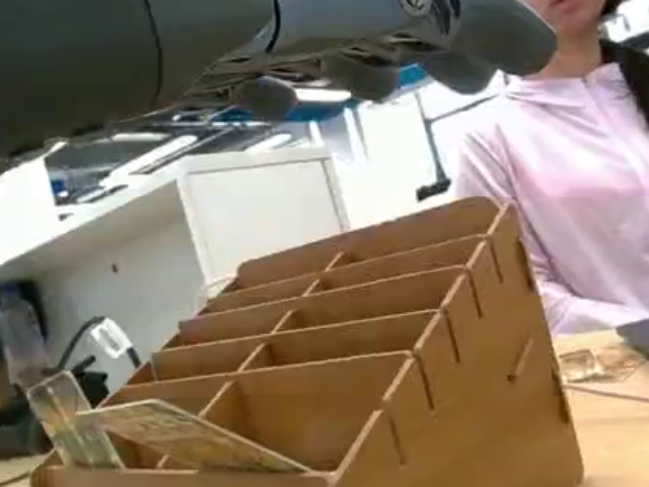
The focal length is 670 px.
(1) quick q: the point at column 638, row 303 under 40 centimetres from the cam? Answer in JSON.
Solution: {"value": false}
(2) quick q: the point at column 2, row 362 under 90 centimetres from the cam? Answer in JSON.
Solution: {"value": false}
(3) quick q: the point at column 40, row 353 under 200 centimetres from the cam? Answer in JSON.
Solution: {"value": true}
(4) quick q: the point at column 574, row 235 under 120 centimetres from the cam? Answer in JSON.
Solution: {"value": true}
